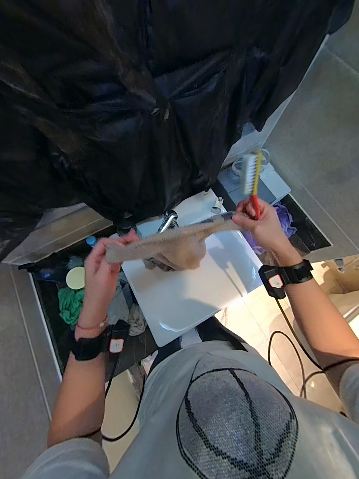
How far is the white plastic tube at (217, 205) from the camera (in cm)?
66.8
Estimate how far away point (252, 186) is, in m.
0.303
